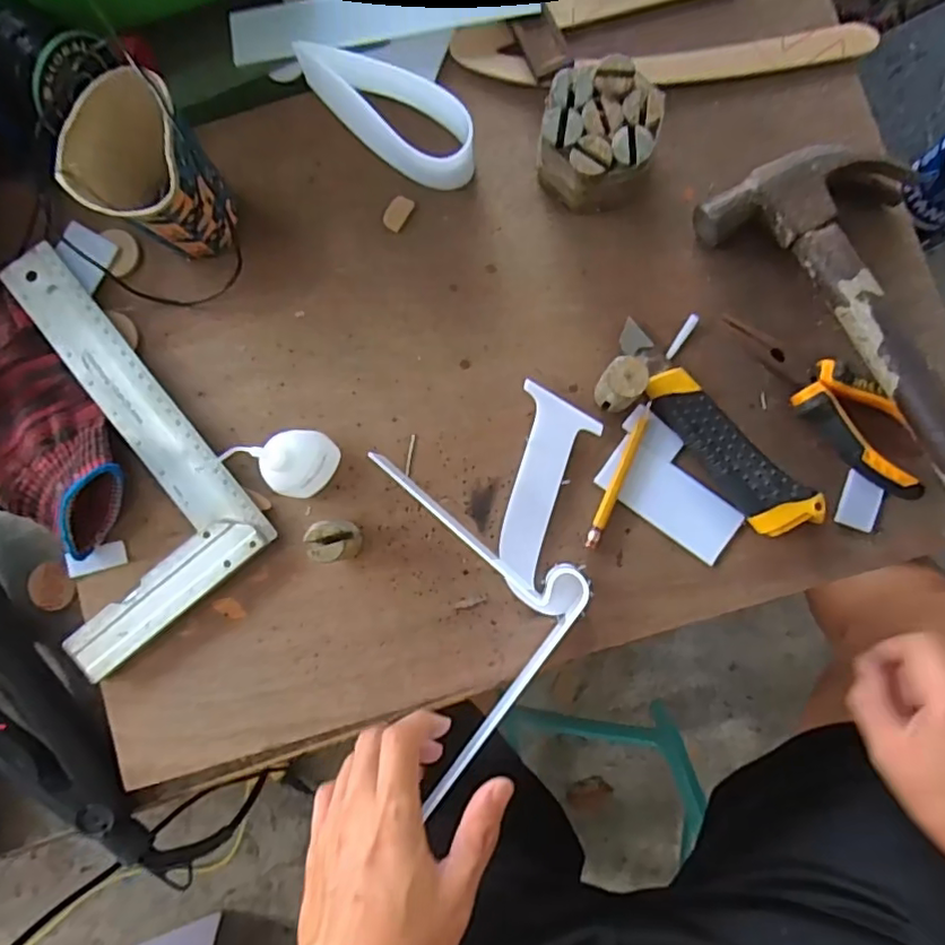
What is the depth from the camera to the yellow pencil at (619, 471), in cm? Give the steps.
Edge pixels: (647, 404), (588, 548)
Actual size parallel to the image plane ≈ 10.1 cm
Size in pixels = sqrt((647 - 588)^2 + (548 - 404)^2) = 156 px
Focal length ≈ 640 px
Distance from the camera = focal length * actual size / size in pixels = 640 * 10.1 / 156 = 41.4 cm
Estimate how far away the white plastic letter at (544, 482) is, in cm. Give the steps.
Edge pixels: (570, 403), (501, 559)
Actual size parallel to the image plane ≈ 11.1 cm
Size in pixels = sqrt((570 - 501)^2 + (559 - 403)^2) = 171 px
Distance from the camera = focal length * actual size / size in pixels = 640 * 11.1 / 171 = 41.5 cm
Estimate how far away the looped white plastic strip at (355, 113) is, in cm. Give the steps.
Edge pixels: (295, 43), (474, 175)
Actual size parallel to the image plane ≈ 14.8 cm
Size in pixels = sqrt((474 - 295)^2 + (175 - 43)^2) = 222 px
Distance from the camera = focal length * actual size / size in pixels = 640 * 14.8 / 222 = 42.7 cm
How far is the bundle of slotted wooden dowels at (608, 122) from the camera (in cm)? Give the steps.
Edge pixels: (604, 57), (604, 208)
Actual size parallel to the image plane ≈ 9.7 cm
Size in pixels = 208 - 57 = 151 px
Distance from the camera = focal length * actual size / size in pixels = 640 * 9.7 / 151 = 41.1 cm
